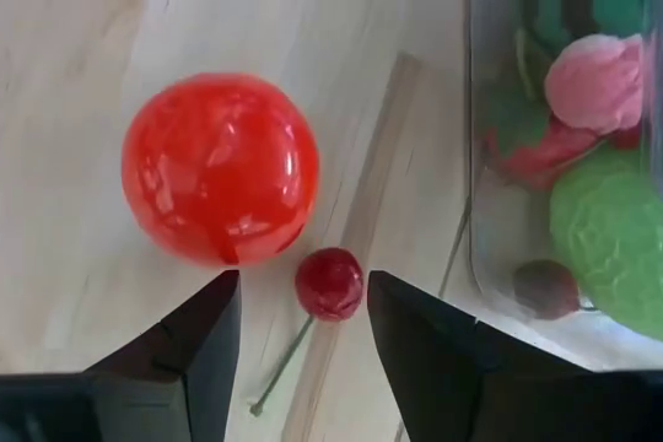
<question>If fog creeps into the image from the bottom edge, which of the round red fruit located at 219,166 or the stem located at 286,360 is swallowed first?</question>
<answer>The stem</answer>
<question>Making a collage where they overlap and the real depth order is kept, which of the stem located at 286,360 or the round red fruit located at 219,166 goes behind?</question>
<answer>The stem</answer>
<question>To slide the round red fruit located at 219,166 toward the centre of the photo, which side of it should you push on, left or right?</question>
<answer>Left</answer>
